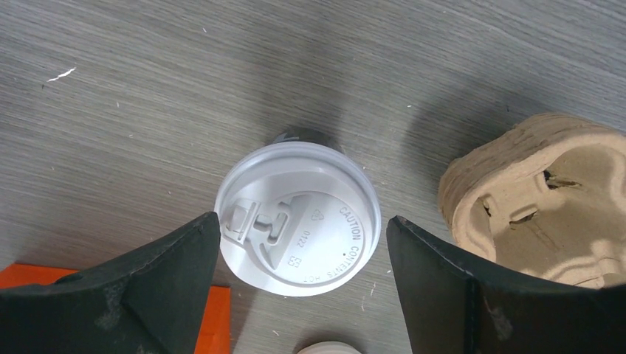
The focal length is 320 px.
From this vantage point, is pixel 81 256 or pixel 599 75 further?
pixel 81 256

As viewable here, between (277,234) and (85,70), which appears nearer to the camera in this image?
(277,234)

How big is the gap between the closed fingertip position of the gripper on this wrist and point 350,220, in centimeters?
2.4

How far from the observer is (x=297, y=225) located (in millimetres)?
158

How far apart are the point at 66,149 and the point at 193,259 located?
0.215 m

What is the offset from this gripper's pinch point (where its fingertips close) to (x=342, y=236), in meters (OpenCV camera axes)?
(0.020, 0.010, 0.011)

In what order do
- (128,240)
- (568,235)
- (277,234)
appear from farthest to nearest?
(128,240), (568,235), (277,234)

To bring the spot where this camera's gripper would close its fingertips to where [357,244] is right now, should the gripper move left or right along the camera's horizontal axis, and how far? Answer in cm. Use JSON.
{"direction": "right", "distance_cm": 2.8}

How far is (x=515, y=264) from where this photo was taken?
0.224m

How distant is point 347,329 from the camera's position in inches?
13.04

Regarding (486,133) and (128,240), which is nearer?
(486,133)

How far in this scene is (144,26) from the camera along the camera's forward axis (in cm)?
21.7

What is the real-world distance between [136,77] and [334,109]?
0.147 metres

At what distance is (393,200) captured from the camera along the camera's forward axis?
0.882 ft

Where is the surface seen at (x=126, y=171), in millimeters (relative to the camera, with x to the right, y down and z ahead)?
(-151, -8, 262)

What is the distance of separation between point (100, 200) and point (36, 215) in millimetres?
65

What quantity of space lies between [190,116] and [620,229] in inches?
11.77

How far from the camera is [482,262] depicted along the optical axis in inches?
3.46

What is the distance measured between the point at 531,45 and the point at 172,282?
262 millimetres

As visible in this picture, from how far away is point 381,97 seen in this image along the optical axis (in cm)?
23.4

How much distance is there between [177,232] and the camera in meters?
0.115

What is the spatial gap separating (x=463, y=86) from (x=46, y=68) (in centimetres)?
30.3

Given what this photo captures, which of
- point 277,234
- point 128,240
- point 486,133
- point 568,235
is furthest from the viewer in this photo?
point 128,240

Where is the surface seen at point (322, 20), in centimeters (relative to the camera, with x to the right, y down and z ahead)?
(0.9, -10.8, 21.4)

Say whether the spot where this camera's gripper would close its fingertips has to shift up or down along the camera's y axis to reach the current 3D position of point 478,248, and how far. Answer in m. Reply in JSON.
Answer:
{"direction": "down", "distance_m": 0.025}

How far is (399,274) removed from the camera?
0.419 ft

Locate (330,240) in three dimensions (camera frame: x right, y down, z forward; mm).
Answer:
(11, 30, 162)
